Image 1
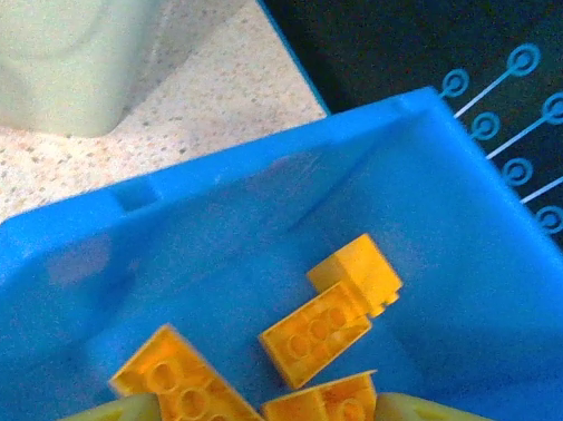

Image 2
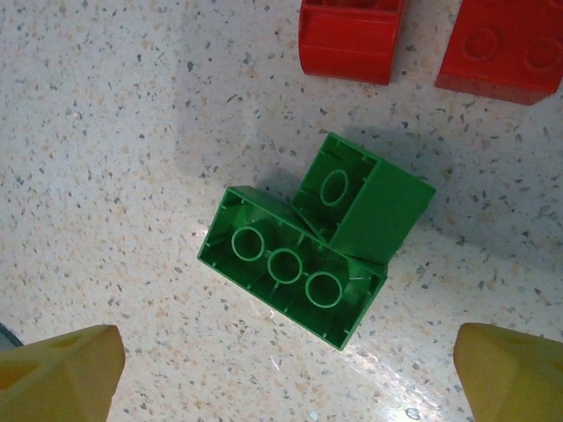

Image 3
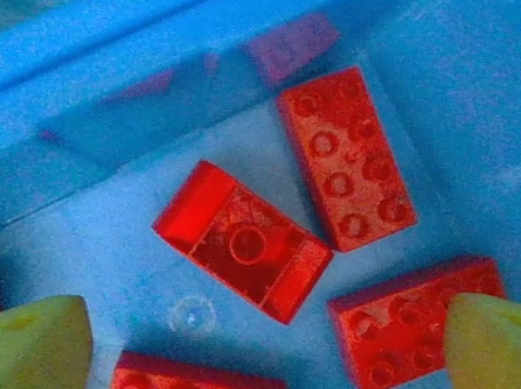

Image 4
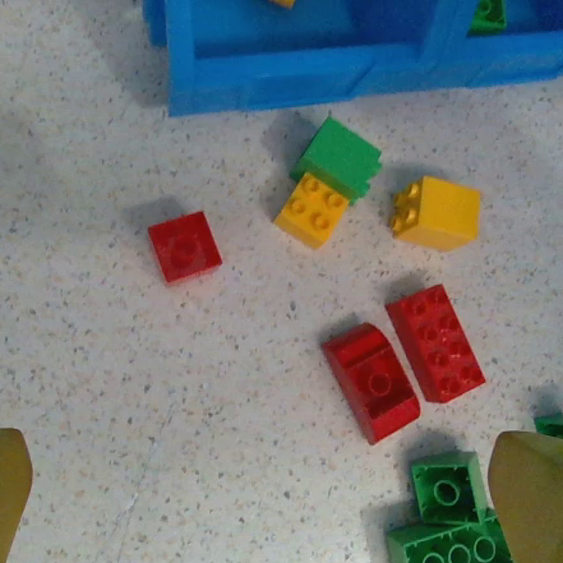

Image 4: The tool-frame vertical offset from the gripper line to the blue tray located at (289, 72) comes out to 1.9 inches up.
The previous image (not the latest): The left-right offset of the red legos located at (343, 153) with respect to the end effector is 1.2 inches to the right.
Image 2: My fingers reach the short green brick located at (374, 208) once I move 1.0 inches to the right, 1.1 inches up and 1.1 inches forward.
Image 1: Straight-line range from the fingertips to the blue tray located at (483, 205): 6.7 inches.
